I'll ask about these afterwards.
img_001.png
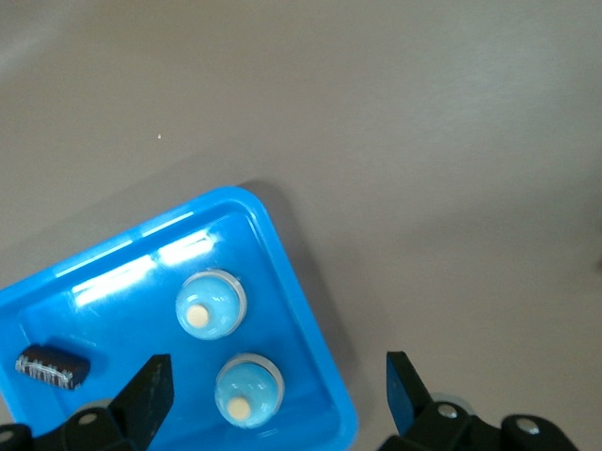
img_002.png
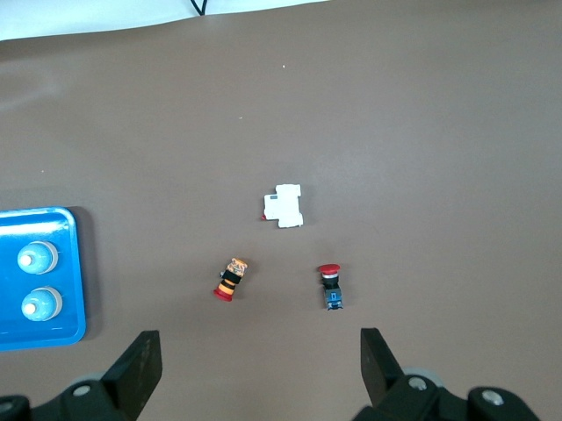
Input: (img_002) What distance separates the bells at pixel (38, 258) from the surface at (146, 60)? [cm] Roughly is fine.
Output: 43 cm
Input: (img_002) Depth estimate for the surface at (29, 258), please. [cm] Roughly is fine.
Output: Estimated at 62 cm.
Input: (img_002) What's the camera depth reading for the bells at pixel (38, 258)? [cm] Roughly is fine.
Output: The bells at pixel (38, 258) sits about 63 cm away.
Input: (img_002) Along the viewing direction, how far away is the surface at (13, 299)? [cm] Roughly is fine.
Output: It's roughly 67 cm from the lens.
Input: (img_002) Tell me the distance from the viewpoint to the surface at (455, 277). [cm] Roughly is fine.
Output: It's about 64 cm away.
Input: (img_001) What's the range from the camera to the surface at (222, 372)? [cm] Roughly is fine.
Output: Looks like 35 cm.
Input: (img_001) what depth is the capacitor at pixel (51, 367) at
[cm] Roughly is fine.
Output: About 36 cm.
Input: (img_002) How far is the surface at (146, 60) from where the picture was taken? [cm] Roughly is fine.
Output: That's 65 cm.
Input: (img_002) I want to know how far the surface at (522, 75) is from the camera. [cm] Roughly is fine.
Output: About 63 cm from the camera.
